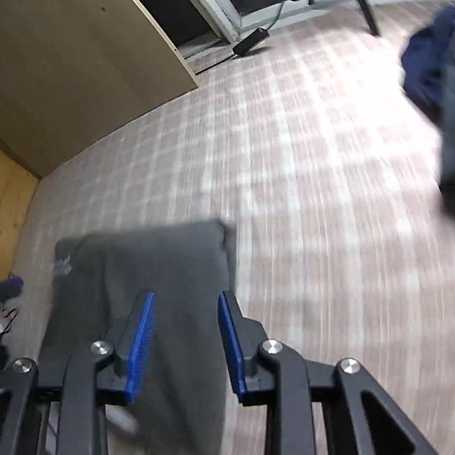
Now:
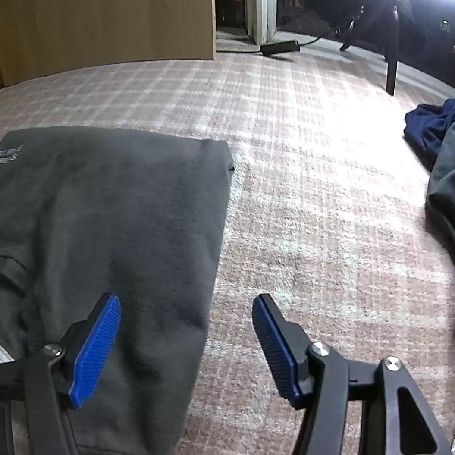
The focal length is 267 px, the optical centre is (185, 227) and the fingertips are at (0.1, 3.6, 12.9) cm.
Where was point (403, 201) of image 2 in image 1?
[412, 192]
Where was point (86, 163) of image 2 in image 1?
[124, 269]
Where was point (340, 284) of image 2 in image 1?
[346, 315]
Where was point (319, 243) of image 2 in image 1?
[324, 279]
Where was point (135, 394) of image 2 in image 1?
[183, 424]
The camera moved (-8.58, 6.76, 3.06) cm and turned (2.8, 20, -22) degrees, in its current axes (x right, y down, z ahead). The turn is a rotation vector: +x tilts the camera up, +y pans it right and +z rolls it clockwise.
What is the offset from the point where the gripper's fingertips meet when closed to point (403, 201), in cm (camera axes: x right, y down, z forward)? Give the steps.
In image 1: (412, 192)
Lens distortion: too large to triangulate
Estimated depth ≈ 19.4 cm
Right of the camera ≈ 21.2 cm
Down from the camera ≈ -2.5 cm
From the fingertips = (right, down, depth) - fingertips = (21.2, -2.5, 19.4) - (0.1, 3.6, 12.9) = (21.1, -6.1, 6.5) cm
Would the fingertips close on that exact spot? no
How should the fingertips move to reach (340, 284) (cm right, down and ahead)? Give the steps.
In image 1: (346, 315)
Lens distortion: large, but it mostly cancels out here
With the camera's turn undone = (346, 315) rotated by (-2.8, -20, 22) degrees = (200, 352)
Shift in x = 200 - 340 = -140 px
Pixels from centre = 200 - 185 = 15 px
Depth = (focal length × move right - pixels from centre × move ahead) / shift = (267 × (-8.58) - 15 × 3.06) / (-140) = (-2290.86 - 45.9) / (-140) = -2336.76 / (-140) = 16.7 cm
Right of the camera ≈ 11.3 cm
Down from the camera ≈ 4.2 cm
From the fingertips = (right, down, depth) - fingertips = (11.3, 4.2, 16.7) - (0.1, 3.6, 12.9) = (11.2, 0.6, 3.8) cm
Would the fingertips close on that exact spot? no
